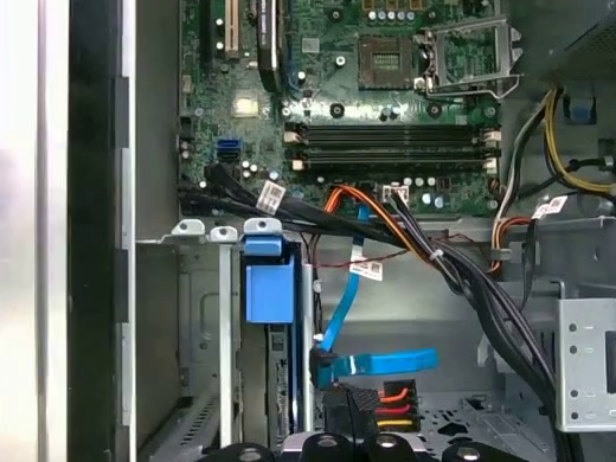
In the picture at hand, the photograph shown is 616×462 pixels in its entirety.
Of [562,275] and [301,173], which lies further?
[301,173]

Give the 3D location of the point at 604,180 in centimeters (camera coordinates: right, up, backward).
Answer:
(23.5, 4.0, -36.4)

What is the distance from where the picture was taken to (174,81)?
351mm

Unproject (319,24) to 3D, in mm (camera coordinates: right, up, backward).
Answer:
(9, 161, -364)

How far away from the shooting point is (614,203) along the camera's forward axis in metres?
0.349

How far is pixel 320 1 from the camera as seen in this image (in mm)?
365

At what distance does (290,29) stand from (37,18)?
0.208m

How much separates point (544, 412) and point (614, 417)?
0.039m

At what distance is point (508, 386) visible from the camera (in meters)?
0.353

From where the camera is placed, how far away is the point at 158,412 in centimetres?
29.6

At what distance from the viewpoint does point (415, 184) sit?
35.3 cm

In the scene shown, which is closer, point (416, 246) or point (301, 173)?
point (416, 246)

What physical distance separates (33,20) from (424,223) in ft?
1.165

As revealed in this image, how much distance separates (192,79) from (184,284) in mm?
158

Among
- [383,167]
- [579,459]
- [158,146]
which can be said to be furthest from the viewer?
[383,167]

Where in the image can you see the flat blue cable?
[386, 360]

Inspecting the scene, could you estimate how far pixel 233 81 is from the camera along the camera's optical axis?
362mm

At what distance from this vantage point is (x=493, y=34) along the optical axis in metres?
0.358
